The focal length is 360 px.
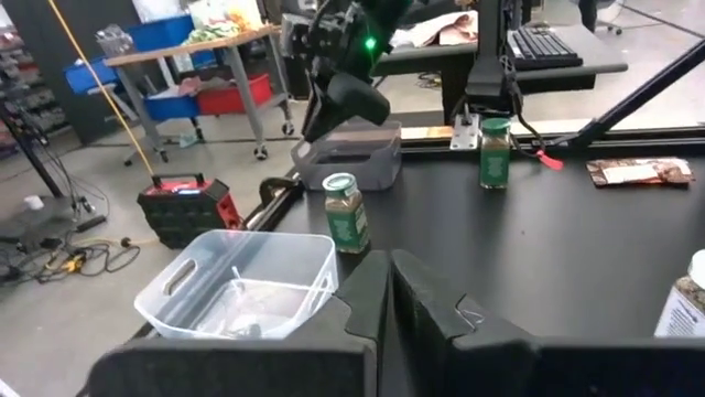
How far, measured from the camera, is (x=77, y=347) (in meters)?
1.638

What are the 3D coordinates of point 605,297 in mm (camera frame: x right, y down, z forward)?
(264, 101, 374)

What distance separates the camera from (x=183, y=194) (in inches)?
75.27

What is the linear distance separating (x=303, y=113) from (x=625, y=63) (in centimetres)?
358.1

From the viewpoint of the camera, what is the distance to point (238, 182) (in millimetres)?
2895

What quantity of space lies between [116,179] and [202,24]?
1.741 metres

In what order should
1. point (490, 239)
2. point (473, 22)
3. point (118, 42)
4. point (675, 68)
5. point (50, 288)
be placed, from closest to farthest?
point (490, 239) < point (675, 68) < point (473, 22) < point (50, 288) < point (118, 42)

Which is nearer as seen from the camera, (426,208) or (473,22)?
(426,208)

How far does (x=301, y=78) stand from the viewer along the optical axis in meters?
4.414

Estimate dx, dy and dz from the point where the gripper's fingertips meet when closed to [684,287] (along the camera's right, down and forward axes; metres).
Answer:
(0.248, 0.048, 0.168)

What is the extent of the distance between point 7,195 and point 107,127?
160.1cm

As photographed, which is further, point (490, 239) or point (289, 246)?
point (490, 239)

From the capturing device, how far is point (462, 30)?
0.957 m

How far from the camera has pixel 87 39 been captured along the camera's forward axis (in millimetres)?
4038

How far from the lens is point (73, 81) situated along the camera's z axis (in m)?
3.208

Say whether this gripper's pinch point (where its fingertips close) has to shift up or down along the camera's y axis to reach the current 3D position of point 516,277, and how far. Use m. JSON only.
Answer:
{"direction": "down", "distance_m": 0.070}

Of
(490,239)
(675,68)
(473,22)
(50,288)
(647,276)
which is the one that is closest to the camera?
(647,276)

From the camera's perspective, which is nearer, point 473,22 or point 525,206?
point 525,206

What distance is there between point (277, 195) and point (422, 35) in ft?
2.149

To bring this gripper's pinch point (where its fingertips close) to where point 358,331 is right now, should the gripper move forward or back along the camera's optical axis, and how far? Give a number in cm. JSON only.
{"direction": "back", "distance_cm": 5.0}

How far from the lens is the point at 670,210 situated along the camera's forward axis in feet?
1.539

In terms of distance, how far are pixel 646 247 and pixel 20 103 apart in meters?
3.517

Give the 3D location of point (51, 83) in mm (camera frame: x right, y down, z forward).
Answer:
(-3667, -1425, 4250)

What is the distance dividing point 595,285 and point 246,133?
3851 mm

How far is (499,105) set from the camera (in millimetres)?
617

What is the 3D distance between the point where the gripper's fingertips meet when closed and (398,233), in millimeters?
429

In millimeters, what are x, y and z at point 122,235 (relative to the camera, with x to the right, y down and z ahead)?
(-1642, 238, 2496)
